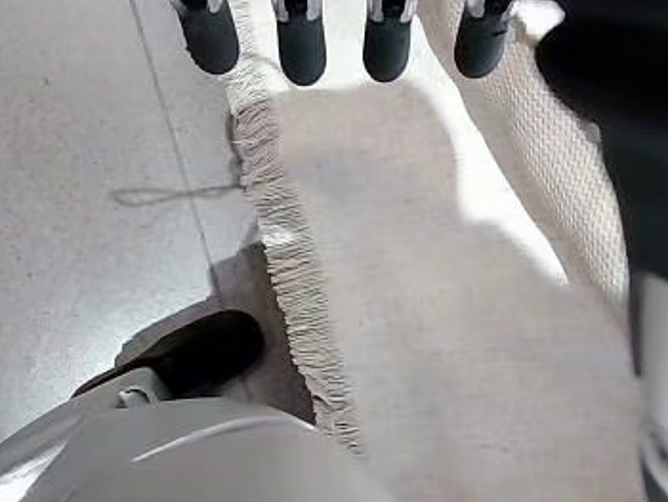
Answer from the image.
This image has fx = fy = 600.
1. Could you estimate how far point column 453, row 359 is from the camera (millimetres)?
343 millimetres
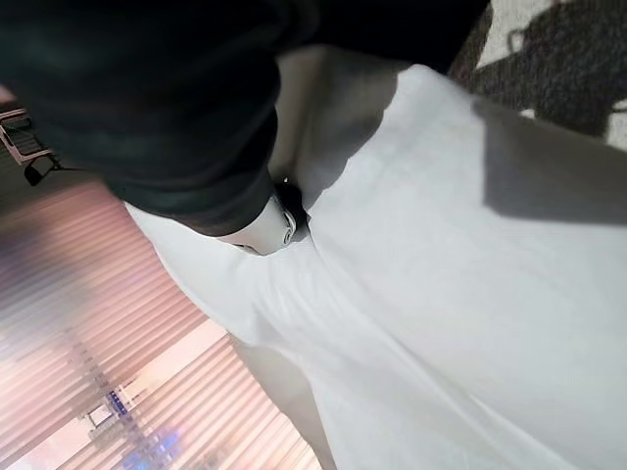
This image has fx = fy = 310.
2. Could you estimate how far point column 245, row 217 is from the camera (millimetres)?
87 millimetres
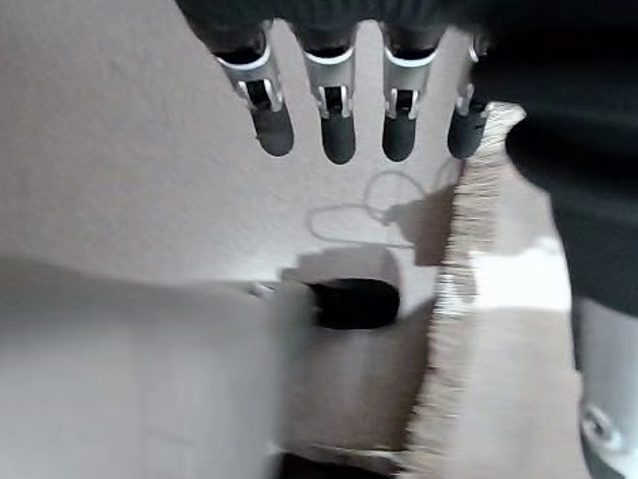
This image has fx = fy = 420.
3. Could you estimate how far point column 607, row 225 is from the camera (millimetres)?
66 millimetres
